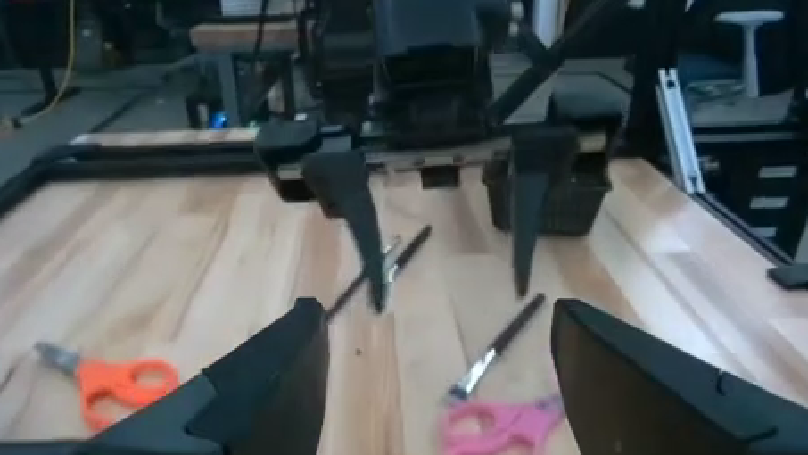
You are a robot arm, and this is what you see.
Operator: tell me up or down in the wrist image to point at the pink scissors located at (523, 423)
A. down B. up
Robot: A.
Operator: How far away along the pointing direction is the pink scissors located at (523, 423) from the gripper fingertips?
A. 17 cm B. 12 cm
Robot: A.
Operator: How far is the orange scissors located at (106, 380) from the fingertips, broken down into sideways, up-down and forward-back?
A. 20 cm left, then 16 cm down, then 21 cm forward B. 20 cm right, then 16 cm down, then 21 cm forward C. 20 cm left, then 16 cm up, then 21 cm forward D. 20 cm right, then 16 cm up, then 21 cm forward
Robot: A.
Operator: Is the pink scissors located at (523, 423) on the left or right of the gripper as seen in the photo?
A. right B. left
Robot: A.
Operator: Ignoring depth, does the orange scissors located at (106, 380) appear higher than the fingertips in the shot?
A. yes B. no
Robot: B.
